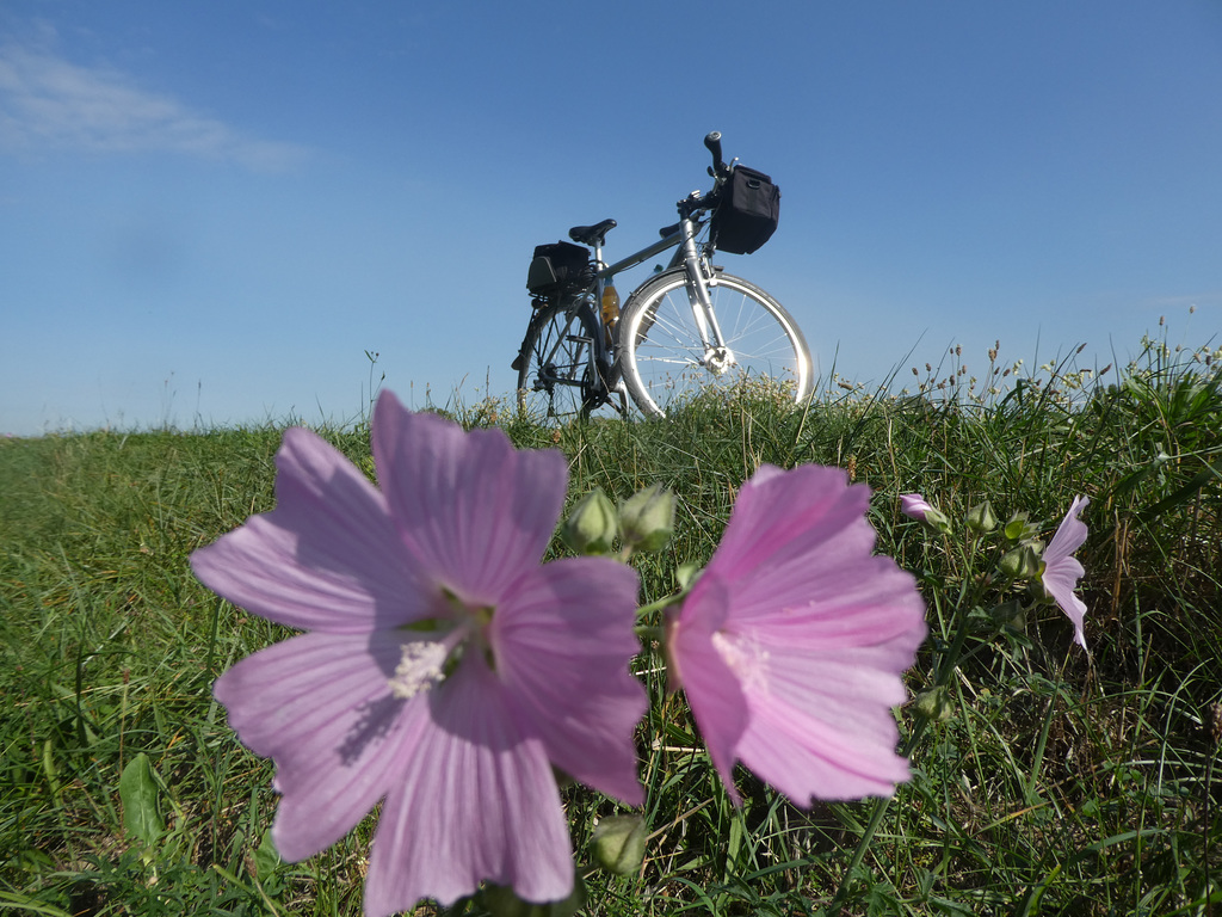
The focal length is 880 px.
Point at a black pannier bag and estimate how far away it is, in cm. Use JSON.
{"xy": [746, 211], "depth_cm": 305.6}
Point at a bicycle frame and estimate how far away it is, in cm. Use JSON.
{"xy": [695, 287], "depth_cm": 303.5}
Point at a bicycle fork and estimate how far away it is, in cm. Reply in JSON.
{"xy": [705, 312], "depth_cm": 298.8}
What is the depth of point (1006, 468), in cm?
151.9
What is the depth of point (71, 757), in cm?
124.5
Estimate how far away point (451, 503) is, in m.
0.740
